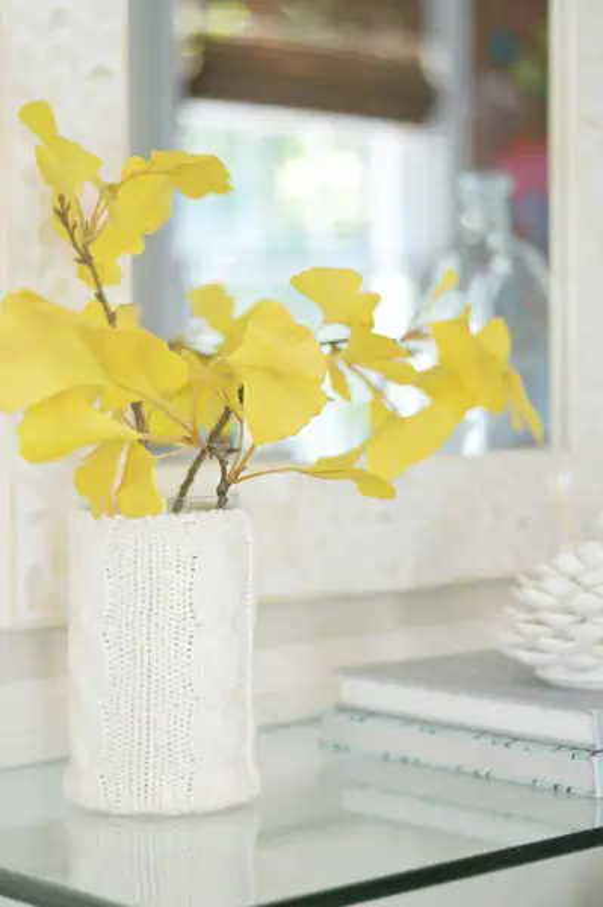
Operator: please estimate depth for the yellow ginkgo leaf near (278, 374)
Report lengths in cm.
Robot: 132
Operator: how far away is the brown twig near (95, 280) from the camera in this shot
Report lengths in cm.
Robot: 141
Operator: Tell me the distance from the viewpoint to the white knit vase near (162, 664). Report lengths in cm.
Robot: 138
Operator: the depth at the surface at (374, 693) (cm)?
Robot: 158
